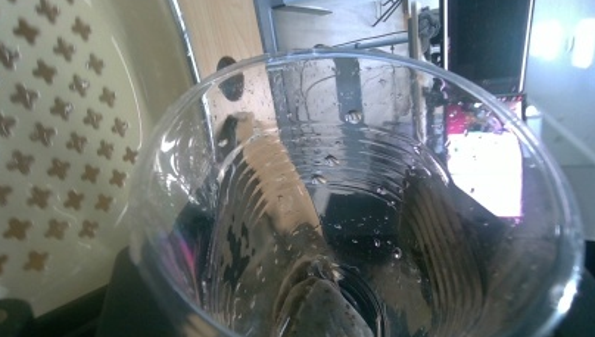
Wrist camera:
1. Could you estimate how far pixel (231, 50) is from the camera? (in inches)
About 14.8 in from the camera.
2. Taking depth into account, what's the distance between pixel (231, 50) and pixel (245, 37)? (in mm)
Estimated: 37 mm.
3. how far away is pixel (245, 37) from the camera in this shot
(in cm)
It's about 39.9 cm away.
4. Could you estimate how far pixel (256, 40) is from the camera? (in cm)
It's 42.2 cm away.
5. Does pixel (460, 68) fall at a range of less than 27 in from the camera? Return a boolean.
False
